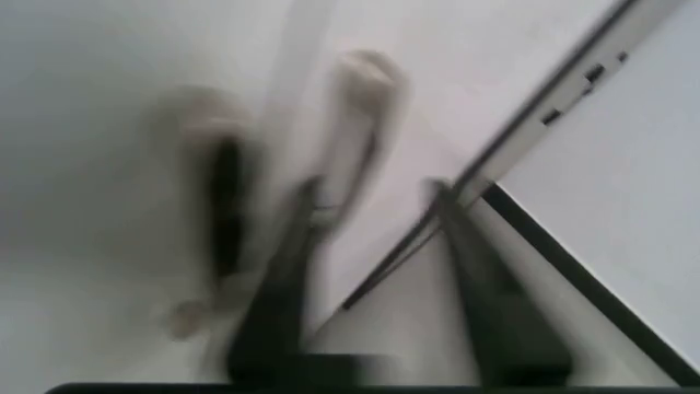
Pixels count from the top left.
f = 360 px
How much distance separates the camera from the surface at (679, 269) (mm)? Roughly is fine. The camera is 866mm from the surface at (679, 269).
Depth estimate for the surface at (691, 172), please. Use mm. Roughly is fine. The depth is 787mm.
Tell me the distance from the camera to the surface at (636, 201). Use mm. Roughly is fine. That's 890mm.
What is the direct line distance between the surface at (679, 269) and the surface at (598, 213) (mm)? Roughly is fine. Just about 219mm.
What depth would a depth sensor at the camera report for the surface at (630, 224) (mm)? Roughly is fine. Somewhere near 902mm.
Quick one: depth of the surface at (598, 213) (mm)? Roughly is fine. Depth: 930mm.
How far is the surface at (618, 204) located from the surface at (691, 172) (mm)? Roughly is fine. Somewhere around 160mm.
